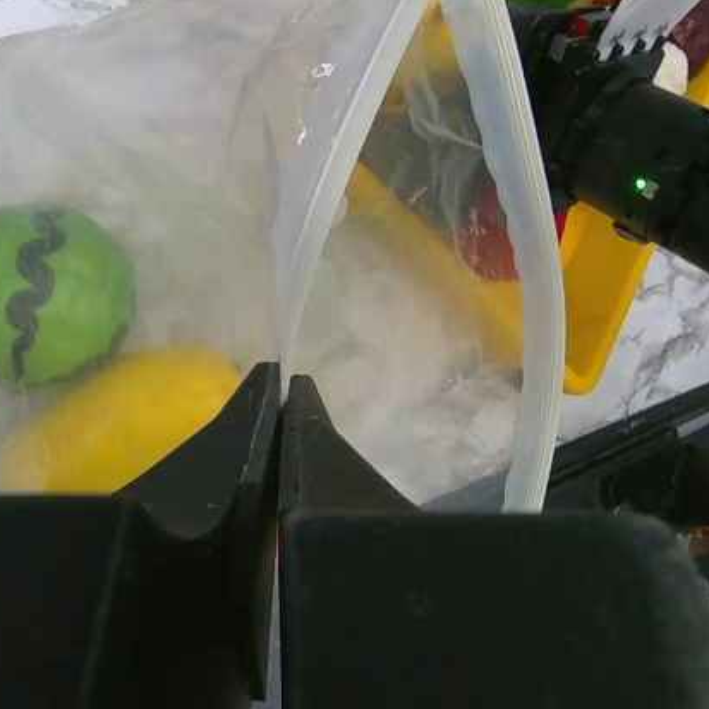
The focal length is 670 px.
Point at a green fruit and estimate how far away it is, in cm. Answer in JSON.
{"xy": [35, 296], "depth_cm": 30.6}
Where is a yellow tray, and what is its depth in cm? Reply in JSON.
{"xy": [603, 263], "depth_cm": 48.8}
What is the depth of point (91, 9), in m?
0.349
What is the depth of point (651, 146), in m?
0.267
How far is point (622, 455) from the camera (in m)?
0.541
